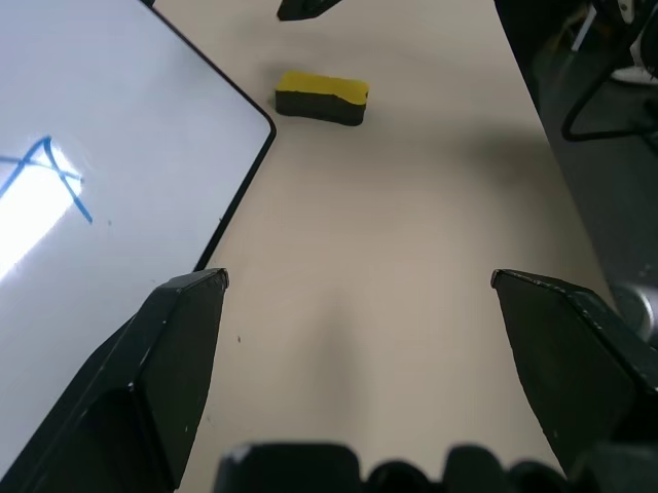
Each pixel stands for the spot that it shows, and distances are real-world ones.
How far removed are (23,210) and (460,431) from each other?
7.52 inches

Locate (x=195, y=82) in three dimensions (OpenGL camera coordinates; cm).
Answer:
(-8.1, 10.1, -24.2)

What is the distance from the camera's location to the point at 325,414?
16.7 centimetres

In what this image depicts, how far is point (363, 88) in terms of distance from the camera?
0.997 feet

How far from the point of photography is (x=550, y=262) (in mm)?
241

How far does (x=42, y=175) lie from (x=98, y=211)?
0.02 m

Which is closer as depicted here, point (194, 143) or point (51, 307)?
point (51, 307)

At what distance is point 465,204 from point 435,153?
5.4 cm

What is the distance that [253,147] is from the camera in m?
0.26

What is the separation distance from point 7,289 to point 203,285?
0.315 feet

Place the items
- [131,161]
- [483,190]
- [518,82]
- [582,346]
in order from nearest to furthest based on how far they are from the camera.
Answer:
1. [582,346]
2. [131,161]
3. [483,190]
4. [518,82]

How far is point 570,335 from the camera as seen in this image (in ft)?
0.24

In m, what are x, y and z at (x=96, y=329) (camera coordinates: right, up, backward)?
(-0.087, -0.029, -0.149)

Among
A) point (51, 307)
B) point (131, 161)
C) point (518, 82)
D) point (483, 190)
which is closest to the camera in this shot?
point (51, 307)

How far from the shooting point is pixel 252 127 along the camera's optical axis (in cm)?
26.3

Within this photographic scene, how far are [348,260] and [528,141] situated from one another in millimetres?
204

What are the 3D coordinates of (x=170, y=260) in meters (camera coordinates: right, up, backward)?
(-0.071, -0.004, -0.181)

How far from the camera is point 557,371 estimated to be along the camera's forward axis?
0.07 meters

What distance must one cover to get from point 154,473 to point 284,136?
25.0 centimetres

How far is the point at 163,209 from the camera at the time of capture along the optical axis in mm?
189

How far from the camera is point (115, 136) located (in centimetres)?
18.7

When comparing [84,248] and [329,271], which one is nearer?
[84,248]

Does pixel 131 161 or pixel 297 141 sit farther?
pixel 297 141
